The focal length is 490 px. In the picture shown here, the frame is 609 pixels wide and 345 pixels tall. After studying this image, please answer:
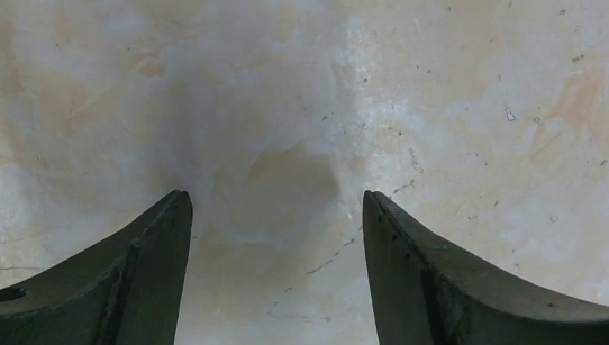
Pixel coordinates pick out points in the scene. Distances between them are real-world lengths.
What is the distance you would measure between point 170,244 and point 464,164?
0.109 meters

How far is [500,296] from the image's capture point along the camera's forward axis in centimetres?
7.7

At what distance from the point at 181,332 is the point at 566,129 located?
156 mm

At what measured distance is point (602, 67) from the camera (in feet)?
0.597

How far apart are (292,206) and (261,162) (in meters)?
0.019

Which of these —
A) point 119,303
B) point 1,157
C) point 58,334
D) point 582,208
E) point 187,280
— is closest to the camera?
point 58,334

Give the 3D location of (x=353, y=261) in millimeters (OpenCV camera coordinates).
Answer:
(17, 31, 173)

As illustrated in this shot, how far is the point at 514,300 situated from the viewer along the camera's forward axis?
7.4 centimetres

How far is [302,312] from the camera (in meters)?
0.173

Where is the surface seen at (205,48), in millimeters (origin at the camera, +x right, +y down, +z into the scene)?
(-30, -37, 144)

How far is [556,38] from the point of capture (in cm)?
17.4

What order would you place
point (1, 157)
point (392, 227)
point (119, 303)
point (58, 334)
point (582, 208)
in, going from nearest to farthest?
point (58, 334) < point (119, 303) < point (392, 227) < point (1, 157) < point (582, 208)

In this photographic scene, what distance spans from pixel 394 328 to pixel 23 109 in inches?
4.58

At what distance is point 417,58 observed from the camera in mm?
162

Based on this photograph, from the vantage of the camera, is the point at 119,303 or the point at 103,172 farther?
the point at 103,172

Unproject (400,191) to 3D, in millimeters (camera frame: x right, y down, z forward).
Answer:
(33, 6, 172)

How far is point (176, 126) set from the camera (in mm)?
147

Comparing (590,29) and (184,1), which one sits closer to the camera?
(184,1)

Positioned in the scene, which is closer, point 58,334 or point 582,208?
point 58,334

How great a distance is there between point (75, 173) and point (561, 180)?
17.2 centimetres

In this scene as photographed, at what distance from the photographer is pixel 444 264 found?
0.303 ft

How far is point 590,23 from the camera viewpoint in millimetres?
176

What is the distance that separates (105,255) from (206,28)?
3.10 inches
